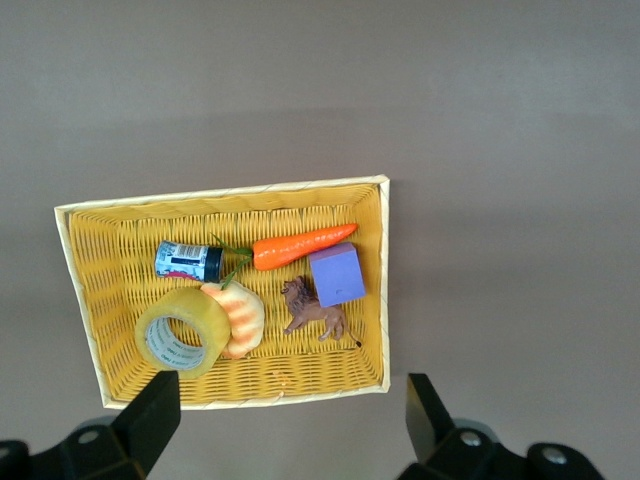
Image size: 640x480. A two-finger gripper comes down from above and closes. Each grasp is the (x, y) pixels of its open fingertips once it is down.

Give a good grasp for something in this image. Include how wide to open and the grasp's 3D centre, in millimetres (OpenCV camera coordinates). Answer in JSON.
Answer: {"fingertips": [[192, 285], [195, 231]], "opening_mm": 74, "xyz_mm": [-169, 23, 508]}

